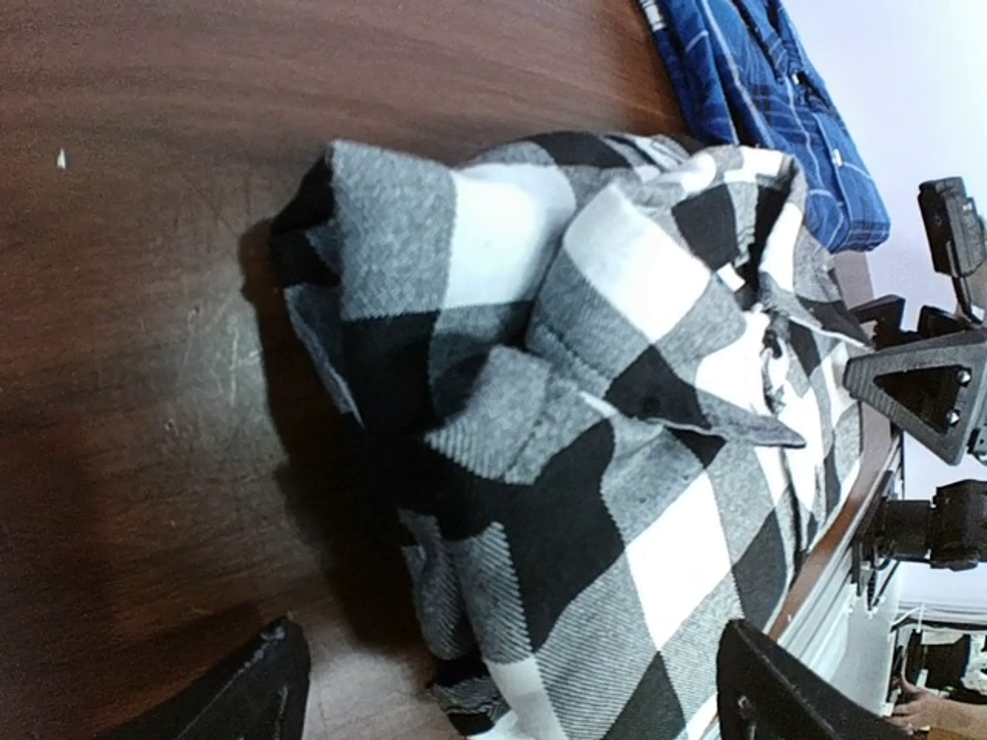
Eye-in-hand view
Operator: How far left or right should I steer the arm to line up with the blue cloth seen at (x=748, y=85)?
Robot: 0.128 m right
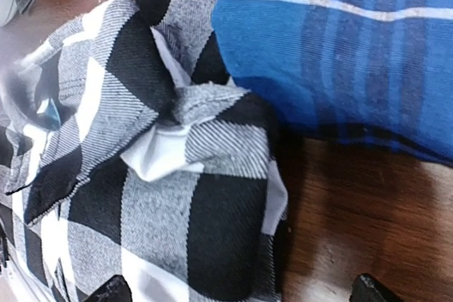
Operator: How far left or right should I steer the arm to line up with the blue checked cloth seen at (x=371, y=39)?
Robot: 0.032 m right
